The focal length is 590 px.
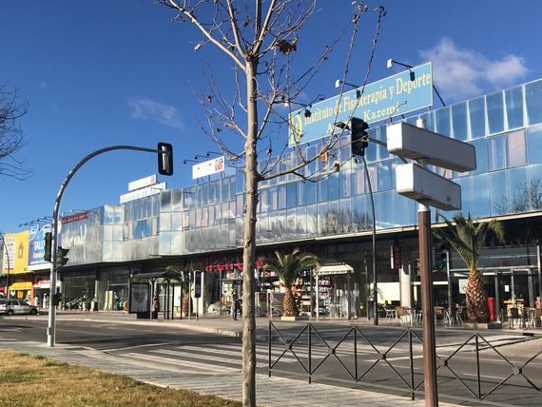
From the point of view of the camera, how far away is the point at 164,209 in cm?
5042

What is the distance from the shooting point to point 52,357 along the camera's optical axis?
1374 centimetres

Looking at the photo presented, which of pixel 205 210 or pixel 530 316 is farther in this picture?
pixel 205 210

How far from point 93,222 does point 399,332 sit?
53.3m

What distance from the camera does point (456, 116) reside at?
101 feet

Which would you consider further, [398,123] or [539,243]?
[539,243]

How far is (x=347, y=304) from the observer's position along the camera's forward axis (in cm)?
3718

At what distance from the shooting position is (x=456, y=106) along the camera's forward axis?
102 feet

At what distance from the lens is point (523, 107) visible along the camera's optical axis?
2797 centimetres

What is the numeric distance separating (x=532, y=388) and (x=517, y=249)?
21.4 m

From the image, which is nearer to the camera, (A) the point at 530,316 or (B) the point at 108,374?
(B) the point at 108,374

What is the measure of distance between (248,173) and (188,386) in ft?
19.7

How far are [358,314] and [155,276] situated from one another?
12927 millimetres

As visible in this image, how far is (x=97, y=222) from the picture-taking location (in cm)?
5827

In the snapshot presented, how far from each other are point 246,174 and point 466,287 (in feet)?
90.5

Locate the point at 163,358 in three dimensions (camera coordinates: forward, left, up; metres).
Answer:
(14.78, 2.75, -3.94)

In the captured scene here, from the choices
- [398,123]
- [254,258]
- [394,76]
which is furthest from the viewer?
[394,76]

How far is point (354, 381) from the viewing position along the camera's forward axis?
33.4 ft

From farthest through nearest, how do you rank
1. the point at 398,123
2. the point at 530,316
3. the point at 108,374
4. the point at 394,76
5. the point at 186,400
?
the point at 394,76 > the point at 530,316 > the point at 108,374 > the point at 186,400 > the point at 398,123

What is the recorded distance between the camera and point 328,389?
375 inches

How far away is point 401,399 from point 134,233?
4788cm

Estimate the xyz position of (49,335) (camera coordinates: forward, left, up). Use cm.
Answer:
(1696, 652, -388)

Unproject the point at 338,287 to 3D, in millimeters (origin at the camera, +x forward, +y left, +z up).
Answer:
(37981, -4371, -5437)
